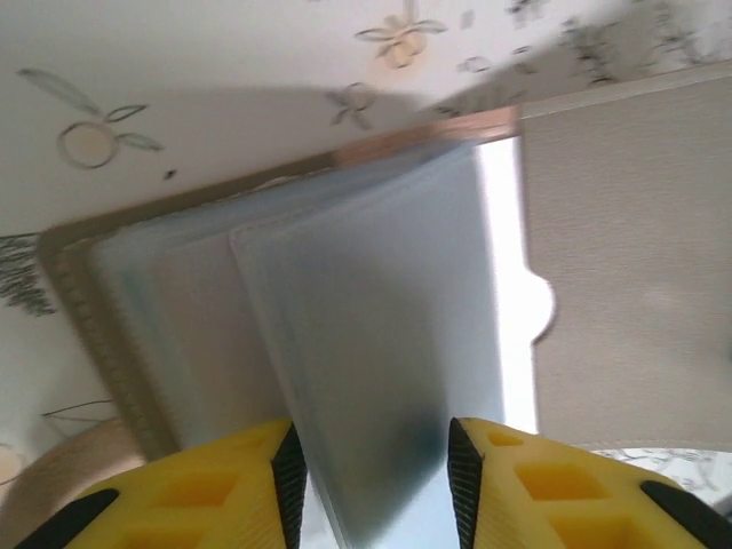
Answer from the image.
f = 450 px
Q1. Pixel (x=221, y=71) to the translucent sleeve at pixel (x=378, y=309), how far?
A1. About 5 centimeters

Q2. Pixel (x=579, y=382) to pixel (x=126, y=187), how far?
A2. About 12 centimeters

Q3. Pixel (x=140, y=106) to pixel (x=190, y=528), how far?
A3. About 7 centimeters

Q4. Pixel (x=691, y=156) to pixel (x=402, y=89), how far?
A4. About 7 centimeters

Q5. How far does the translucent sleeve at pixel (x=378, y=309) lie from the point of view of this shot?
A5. About 9 centimeters

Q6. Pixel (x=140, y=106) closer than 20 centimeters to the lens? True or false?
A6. True

